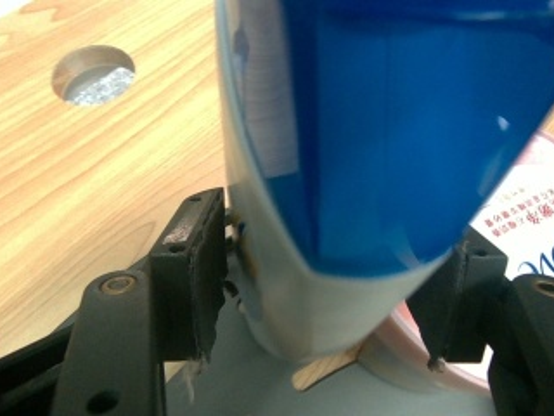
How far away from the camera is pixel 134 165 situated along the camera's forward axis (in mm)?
204

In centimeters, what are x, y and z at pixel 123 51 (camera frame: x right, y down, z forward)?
(-9.9, -10.1, 24.0)

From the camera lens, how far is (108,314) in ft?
0.205

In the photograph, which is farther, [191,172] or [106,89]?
[106,89]

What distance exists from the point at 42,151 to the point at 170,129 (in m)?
0.070

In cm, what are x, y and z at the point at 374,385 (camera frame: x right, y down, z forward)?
(4.2, 7.6, 15.9)

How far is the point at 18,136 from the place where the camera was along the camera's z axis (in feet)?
0.684

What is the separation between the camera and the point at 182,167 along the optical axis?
0.205 meters

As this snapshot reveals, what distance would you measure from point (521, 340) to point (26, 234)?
20.4cm

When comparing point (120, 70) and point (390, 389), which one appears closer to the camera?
point (390, 389)

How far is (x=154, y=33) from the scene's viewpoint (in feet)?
0.815

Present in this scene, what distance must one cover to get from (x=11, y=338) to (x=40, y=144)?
0.339 feet

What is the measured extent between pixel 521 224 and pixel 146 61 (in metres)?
0.222

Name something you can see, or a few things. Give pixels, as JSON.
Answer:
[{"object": "container", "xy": [376, 156]}]

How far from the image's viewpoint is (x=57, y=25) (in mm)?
248

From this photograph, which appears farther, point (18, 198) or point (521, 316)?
point (18, 198)

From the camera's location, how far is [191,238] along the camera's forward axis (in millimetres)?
80

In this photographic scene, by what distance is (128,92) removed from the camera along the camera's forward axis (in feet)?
0.740
